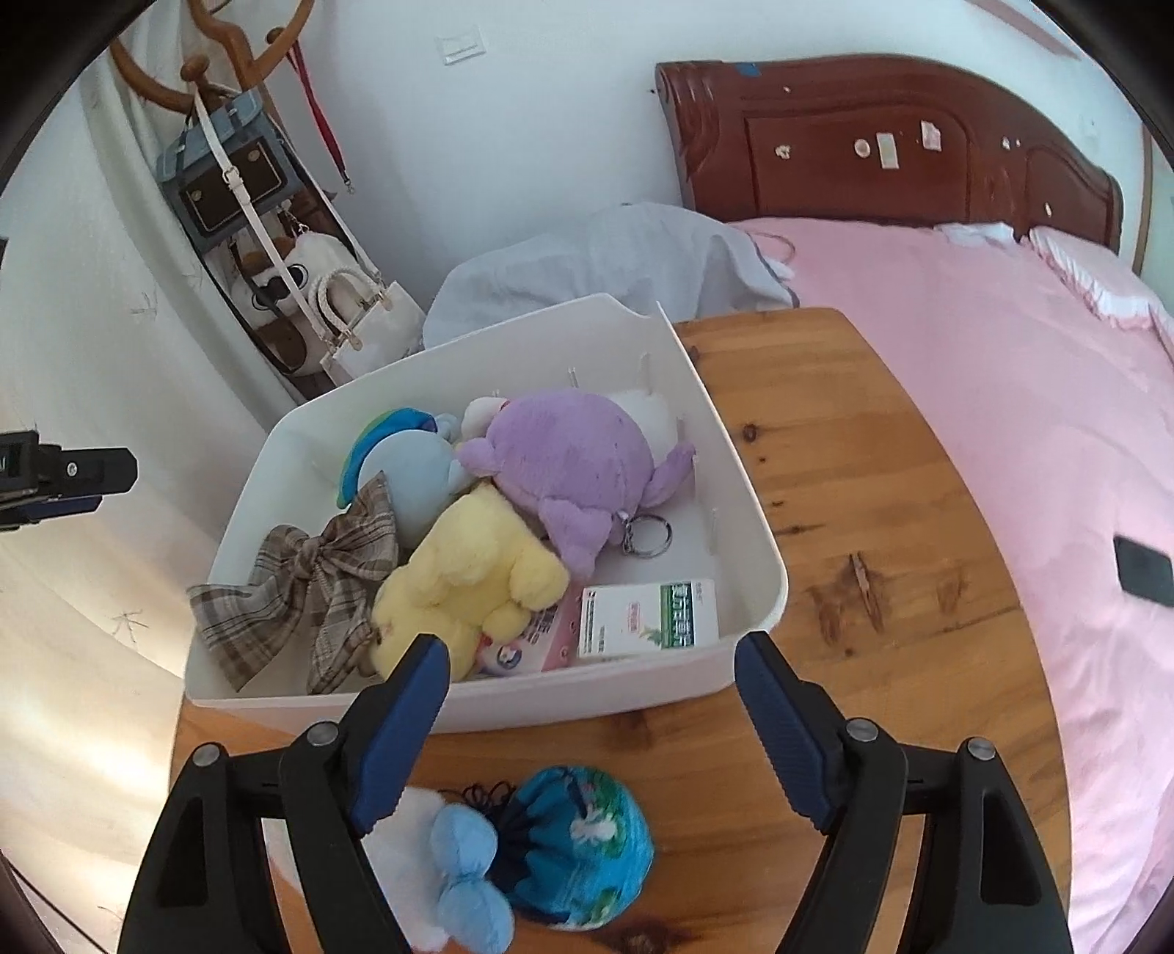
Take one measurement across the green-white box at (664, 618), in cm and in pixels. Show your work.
Real size ≈ 5.9 cm
Edges: (579, 623), (716, 615)
Apparent size = √((716 − 579)² + (623 − 615)²) = 137 px
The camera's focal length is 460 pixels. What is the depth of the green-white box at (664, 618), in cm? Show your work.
Distance from the camera = focal length × real size / apparent size = 460 × 5.9 / 137 = 19.8 cm
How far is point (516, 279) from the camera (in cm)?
60.1
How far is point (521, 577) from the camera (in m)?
0.194
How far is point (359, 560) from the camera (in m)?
0.225
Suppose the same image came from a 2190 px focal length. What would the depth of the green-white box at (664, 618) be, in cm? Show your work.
Distance from the camera = focal length × real size / apparent size = 2190 × 5.9 / 137 = 94.3 cm
